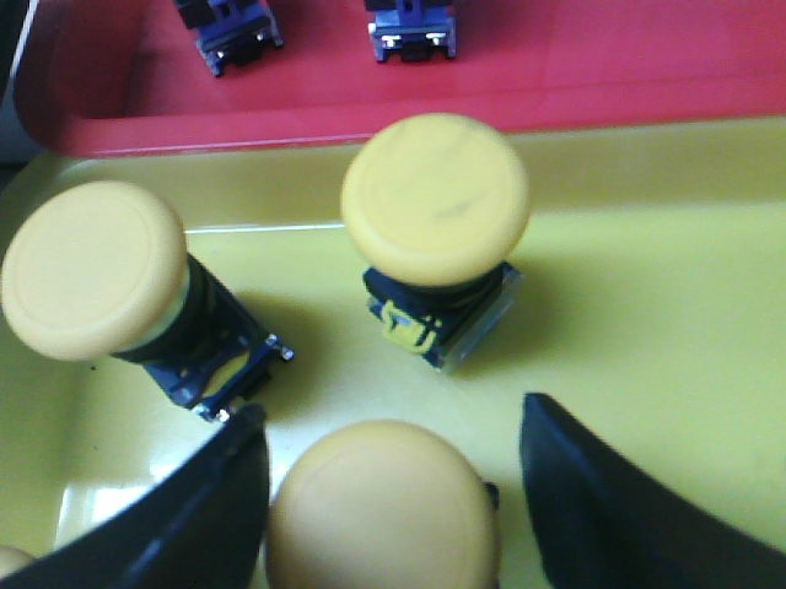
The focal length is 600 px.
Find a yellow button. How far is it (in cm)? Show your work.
Pixel: (435, 203)
Endpoints: (357, 245), (515, 154)
Apparent size = √((515 - 357)² + (245 - 154)²) = 182 px
Actual size ≈ 3.6 cm
Depth = focal length × actual size / apparent size = 600 × 3.6 / 182 = 11.9 cm
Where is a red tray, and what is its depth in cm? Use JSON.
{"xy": [116, 80], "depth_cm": 22.9}
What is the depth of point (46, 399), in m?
0.184
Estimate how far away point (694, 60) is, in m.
0.212
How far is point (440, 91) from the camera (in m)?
0.218
